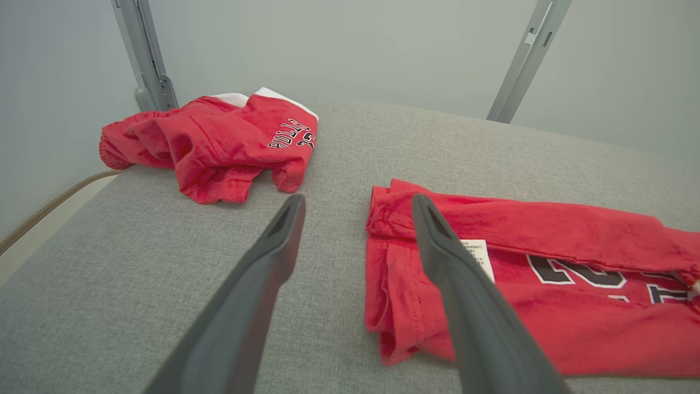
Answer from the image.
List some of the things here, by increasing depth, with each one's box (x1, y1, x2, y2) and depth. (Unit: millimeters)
- red jersey: [365, 180, 700, 376]; 205 mm
- red jersey: [100, 88, 318, 204]; 231 mm

